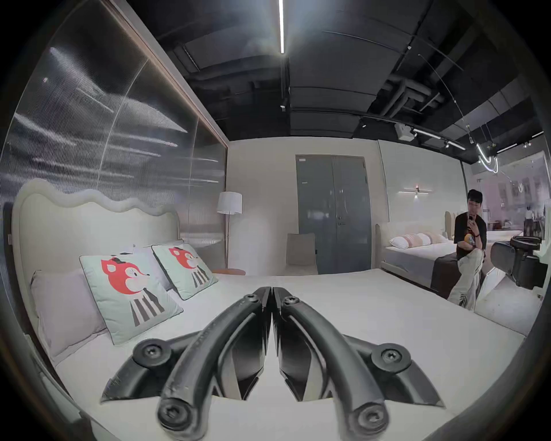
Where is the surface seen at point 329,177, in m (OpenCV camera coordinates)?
(1.015, -0.820, 2.937)

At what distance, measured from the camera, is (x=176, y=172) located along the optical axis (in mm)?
1544

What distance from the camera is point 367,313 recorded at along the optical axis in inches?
23.87

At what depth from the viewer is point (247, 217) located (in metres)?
2.979

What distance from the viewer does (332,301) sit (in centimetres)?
80.0

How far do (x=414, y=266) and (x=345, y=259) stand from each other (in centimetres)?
134.3

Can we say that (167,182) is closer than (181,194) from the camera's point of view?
Yes

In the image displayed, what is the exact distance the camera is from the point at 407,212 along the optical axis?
274.8 centimetres

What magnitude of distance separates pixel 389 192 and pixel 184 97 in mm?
3879

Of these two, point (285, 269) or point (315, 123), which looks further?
point (315, 123)

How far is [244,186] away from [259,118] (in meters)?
1.614

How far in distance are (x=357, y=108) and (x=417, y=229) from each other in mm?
2565

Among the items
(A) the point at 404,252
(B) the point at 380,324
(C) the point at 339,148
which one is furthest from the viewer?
(C) the point at 339,148

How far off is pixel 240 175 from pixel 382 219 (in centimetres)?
296.8

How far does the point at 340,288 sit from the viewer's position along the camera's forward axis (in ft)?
3.214

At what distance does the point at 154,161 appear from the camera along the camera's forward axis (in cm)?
116.8

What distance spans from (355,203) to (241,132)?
9.052ft

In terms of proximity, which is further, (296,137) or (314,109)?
(296,137)

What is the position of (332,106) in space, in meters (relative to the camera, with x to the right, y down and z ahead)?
(0.892, -1.793, 2.064)

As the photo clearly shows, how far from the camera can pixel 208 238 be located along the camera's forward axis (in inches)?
88.81

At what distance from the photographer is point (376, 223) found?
2.826 meters

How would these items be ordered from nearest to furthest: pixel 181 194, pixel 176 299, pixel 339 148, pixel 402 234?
1. pixel 176 299
2. pixel 181 194
3. pixel 402 234
4. pixel 339 148

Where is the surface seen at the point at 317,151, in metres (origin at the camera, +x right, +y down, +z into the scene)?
(0.819, -1.354, 2.976)
